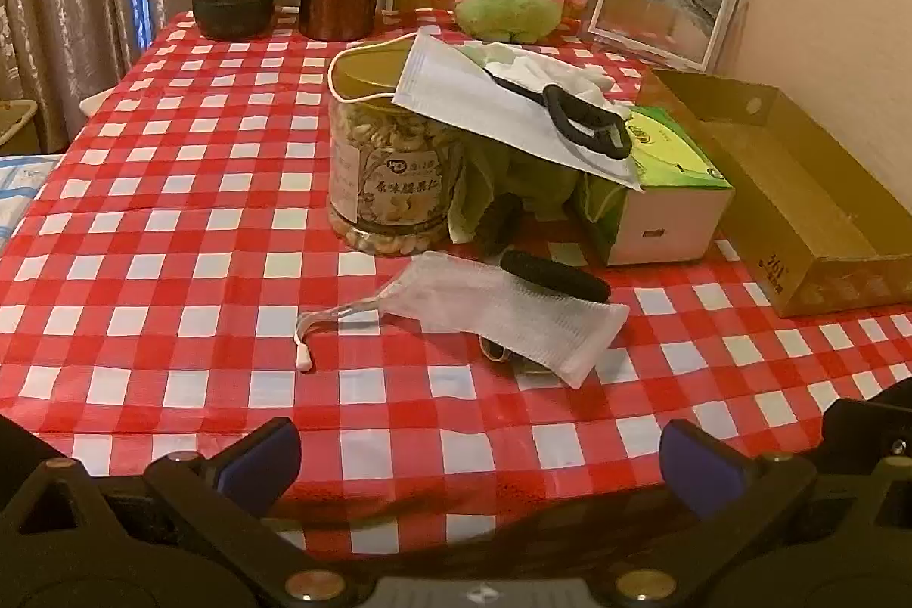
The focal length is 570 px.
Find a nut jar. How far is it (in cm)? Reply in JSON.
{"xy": [392, 175], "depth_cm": 37.5}
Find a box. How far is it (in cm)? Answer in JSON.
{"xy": [670, 222], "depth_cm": 41.4}
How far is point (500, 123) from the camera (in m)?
0.349
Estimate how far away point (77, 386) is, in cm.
29.0
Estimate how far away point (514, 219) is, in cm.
43.8
